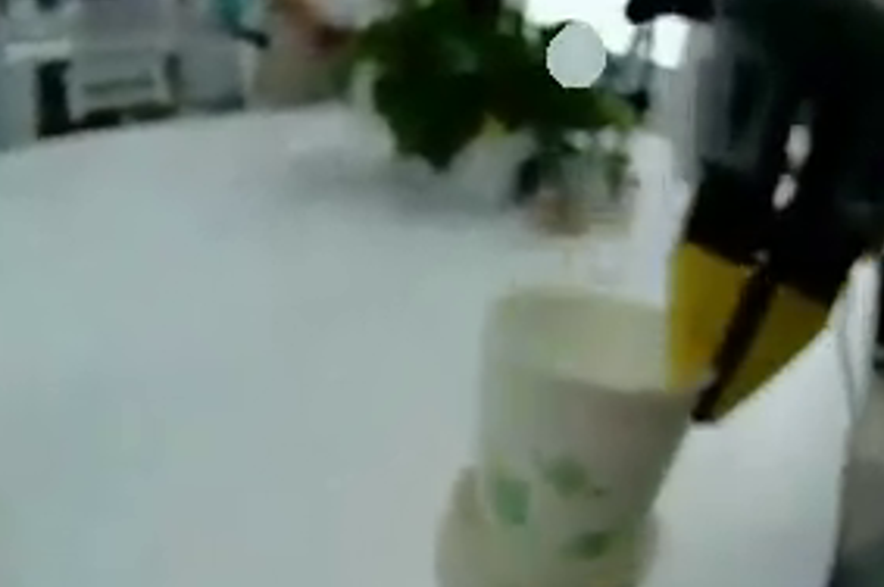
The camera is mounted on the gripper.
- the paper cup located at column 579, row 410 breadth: 6 cm
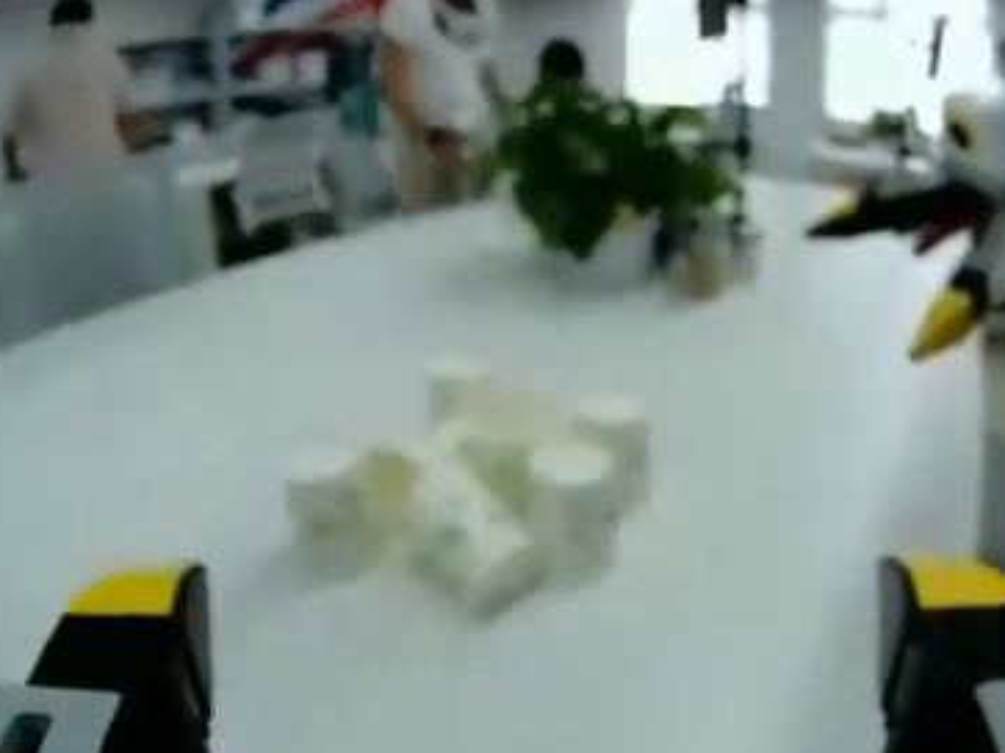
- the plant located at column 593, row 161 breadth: 30 cm
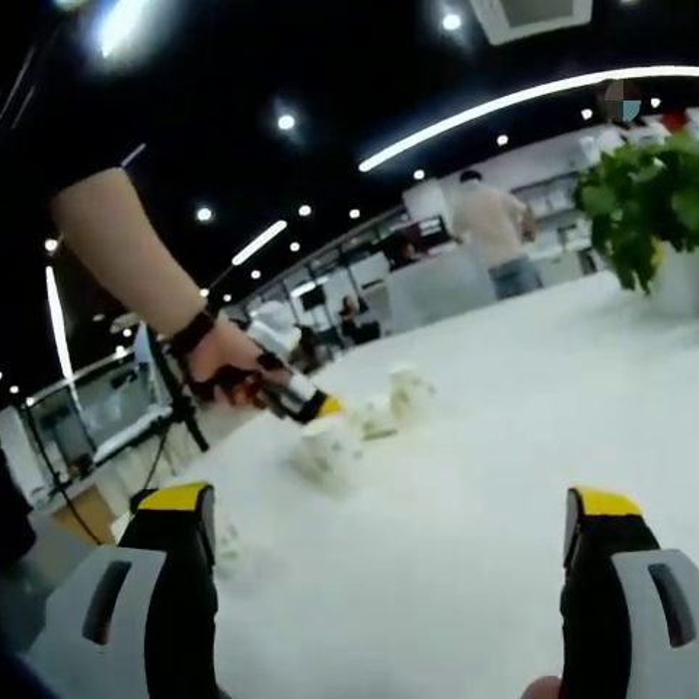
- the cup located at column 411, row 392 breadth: 6 cm
